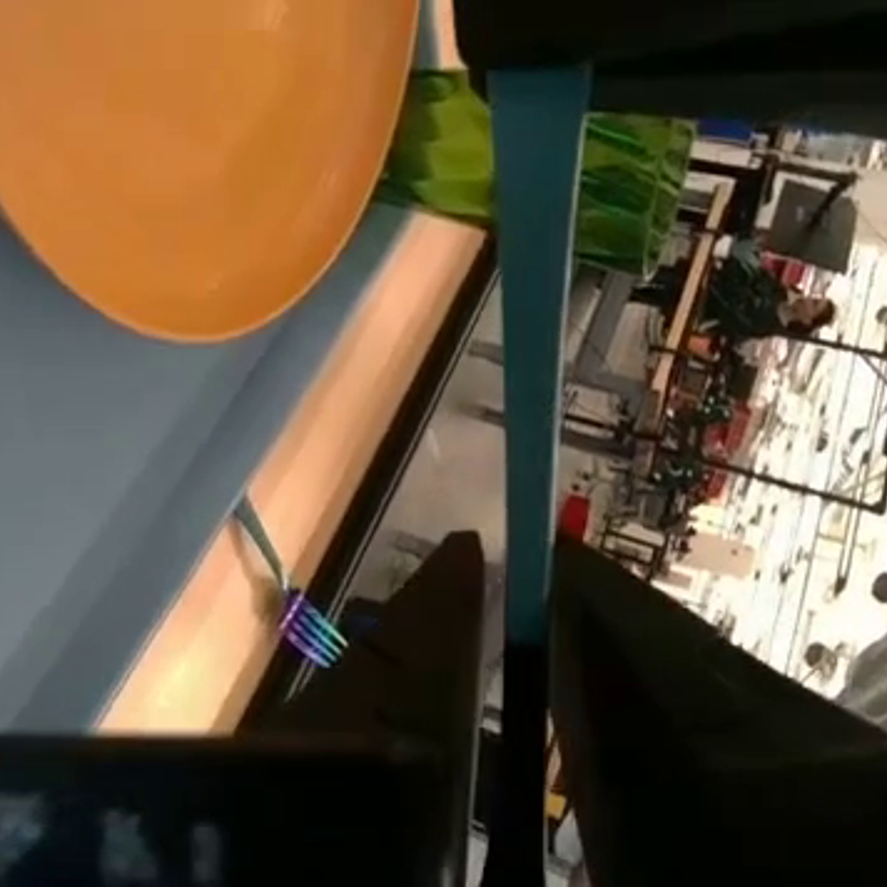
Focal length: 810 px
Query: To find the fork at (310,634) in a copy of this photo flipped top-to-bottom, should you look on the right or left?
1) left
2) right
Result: 1
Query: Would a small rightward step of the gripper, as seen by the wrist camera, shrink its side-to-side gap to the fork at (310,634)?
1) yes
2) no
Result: 2
